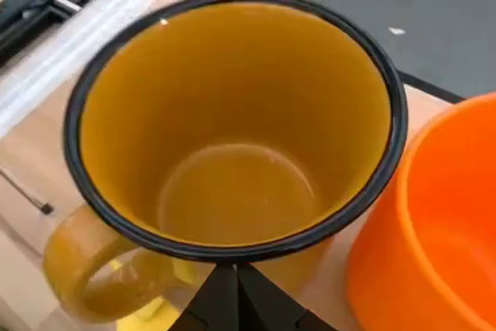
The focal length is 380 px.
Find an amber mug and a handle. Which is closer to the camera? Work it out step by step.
Amber mug: pixel (236, 118), depth ≈ 17.7 cm
Handle: pixel (85, 246), depth ≈ 12.8 cm
Comparison: 12.8 < 17.7
Answer: handle
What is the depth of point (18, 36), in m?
0.51
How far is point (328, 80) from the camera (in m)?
0.15
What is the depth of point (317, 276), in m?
0.19
